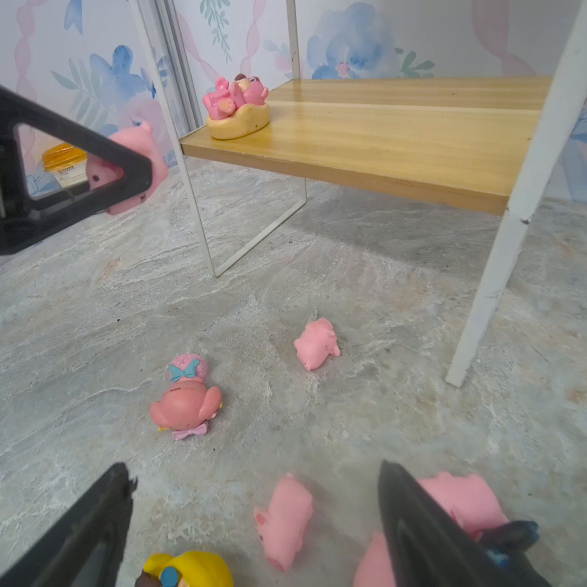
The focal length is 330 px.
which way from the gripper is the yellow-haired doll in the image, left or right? left
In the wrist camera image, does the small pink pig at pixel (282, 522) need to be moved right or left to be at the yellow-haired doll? left
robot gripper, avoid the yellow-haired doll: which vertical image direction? up
